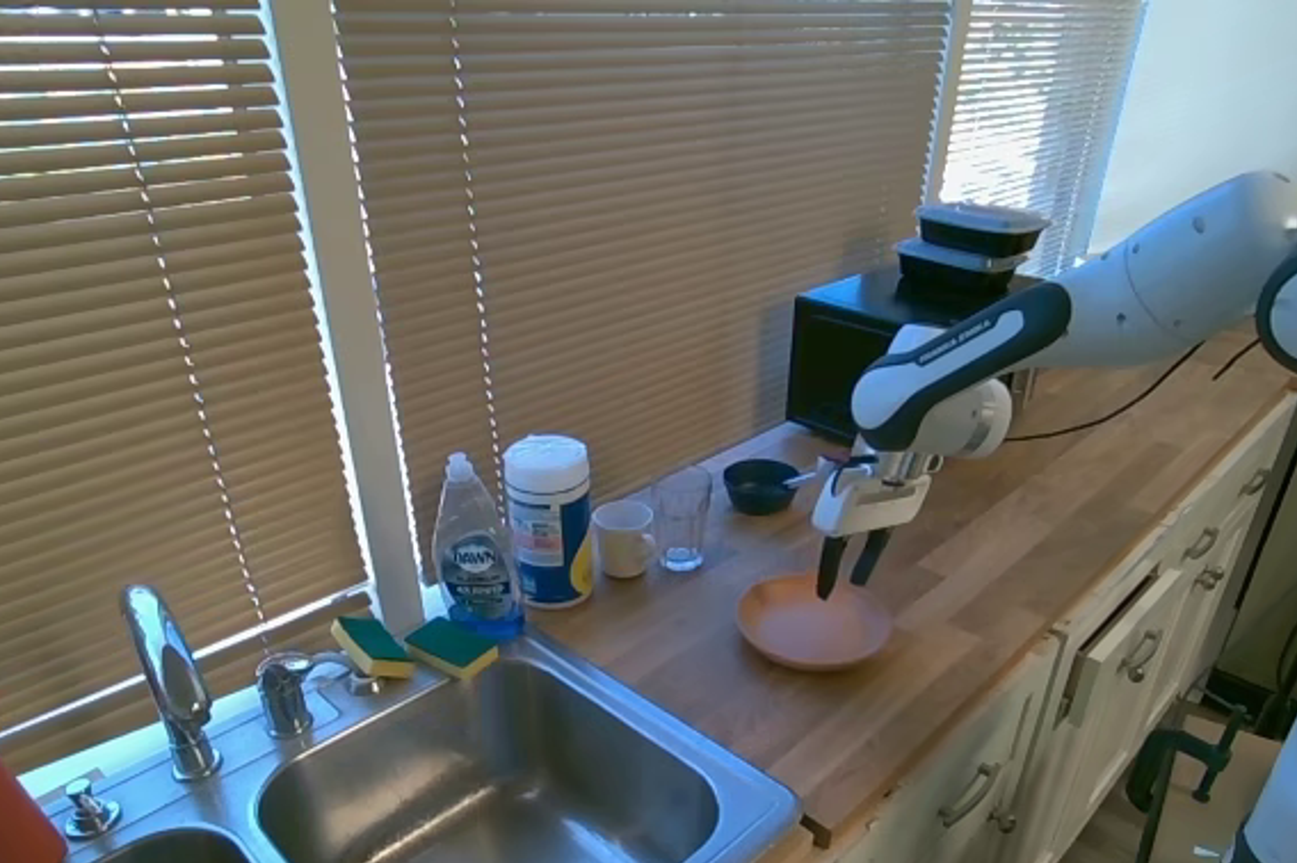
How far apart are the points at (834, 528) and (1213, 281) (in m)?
0.45
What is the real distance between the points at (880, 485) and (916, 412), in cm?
19.2
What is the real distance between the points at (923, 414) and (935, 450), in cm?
7.1
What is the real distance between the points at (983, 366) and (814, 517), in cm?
28.9
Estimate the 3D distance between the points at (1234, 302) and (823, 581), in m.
0.53
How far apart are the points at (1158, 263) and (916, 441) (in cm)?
27.4
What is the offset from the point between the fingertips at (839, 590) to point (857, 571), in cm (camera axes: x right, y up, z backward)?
3.0, 2.3, -2.4
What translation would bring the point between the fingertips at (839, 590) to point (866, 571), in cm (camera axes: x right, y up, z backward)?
3.9, 2.3, -1.4
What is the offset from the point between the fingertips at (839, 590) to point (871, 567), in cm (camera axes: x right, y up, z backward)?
4.3, 2.9, -0.8
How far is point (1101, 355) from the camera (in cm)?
79.7
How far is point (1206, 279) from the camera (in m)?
0.71
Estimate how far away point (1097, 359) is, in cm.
80.4
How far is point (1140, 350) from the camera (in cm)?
78.1
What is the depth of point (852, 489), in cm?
105.1
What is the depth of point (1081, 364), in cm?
81.5
